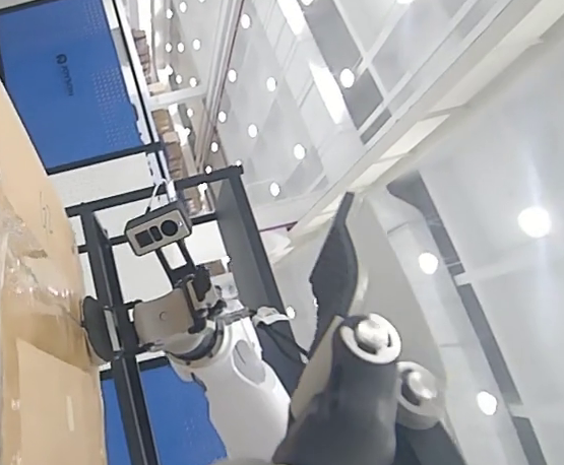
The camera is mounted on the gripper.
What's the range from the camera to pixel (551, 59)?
4.62 metres
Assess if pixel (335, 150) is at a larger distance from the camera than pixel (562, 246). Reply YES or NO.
YES
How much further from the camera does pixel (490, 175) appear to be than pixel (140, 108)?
1.74 metres
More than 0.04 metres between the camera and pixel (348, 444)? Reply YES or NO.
YES
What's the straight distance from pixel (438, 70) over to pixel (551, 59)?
0.81 metres
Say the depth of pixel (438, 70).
4.81 metres
